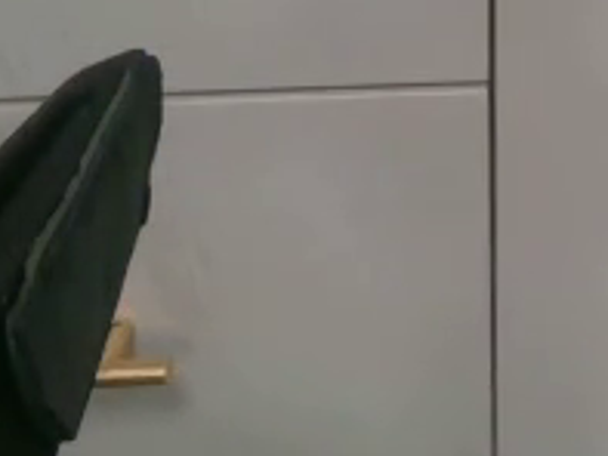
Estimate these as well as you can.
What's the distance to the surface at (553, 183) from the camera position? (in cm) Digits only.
36.5
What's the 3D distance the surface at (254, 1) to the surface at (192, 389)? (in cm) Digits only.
19.8
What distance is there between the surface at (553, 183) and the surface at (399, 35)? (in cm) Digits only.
8.7
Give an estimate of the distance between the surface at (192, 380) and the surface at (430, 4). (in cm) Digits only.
21.1
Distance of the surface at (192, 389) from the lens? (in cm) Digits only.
45.8
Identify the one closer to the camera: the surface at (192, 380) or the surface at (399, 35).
surface at (399, 35)
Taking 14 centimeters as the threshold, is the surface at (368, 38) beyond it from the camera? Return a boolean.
true
